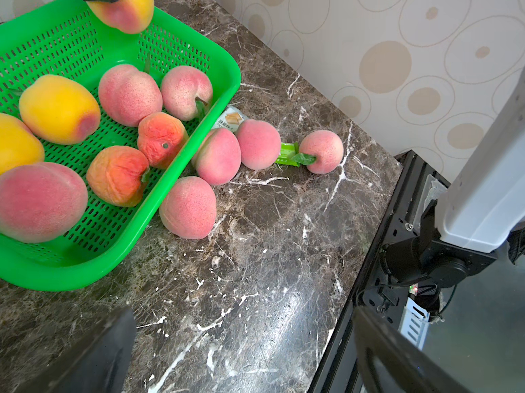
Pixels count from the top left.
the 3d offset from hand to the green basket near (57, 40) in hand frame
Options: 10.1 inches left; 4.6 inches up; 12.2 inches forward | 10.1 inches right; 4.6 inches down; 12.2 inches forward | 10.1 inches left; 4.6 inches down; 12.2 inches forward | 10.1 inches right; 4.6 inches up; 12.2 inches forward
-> 10.1 inches left; 4.6 inches up; 12.2 inches forward
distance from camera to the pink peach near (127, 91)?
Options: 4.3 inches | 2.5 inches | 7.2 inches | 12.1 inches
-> 12.1 inches
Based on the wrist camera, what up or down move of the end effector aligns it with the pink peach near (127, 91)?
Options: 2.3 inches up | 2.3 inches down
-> 2.3 inches up
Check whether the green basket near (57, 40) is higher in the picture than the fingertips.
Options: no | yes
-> yes
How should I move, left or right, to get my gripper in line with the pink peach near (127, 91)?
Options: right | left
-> left
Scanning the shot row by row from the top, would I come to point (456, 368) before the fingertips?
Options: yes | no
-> no
